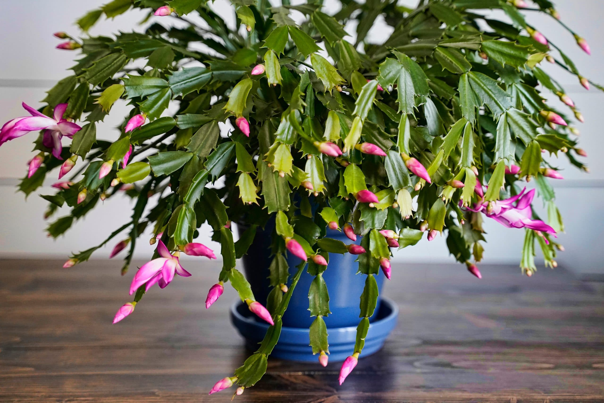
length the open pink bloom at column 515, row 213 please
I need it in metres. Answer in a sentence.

A ruler laid along the open pink bloom at column 515, row 213 would read about 0.069 metres.

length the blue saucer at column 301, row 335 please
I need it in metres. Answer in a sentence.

A ruler laid along the blue saucer at column 301, row 335 would read about 0.140 metres.

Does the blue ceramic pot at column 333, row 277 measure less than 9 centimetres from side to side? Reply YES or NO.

NO

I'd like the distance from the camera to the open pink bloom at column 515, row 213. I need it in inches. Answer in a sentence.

The range from the camera to the open pink bloom at column 515, row 213 is 20.2 inches.

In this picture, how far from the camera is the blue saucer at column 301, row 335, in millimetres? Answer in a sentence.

The blue saucer at column 301, row 335 is at a depth of 552 millimetres.

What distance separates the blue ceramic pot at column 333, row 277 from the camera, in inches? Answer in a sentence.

Relative to the camera, the blue ceramic pot at column 333, row 277 sits at a depth of 21.8 inches.

